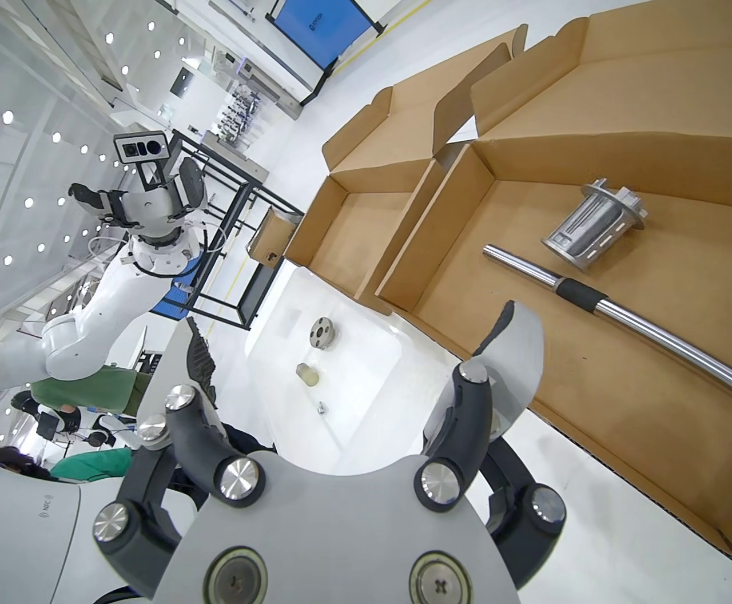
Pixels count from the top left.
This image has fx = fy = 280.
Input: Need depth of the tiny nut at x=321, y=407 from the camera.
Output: 16.9 in
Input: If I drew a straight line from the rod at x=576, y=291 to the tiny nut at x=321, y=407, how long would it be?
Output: 14.4 in
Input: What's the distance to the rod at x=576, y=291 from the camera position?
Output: 8.4 in
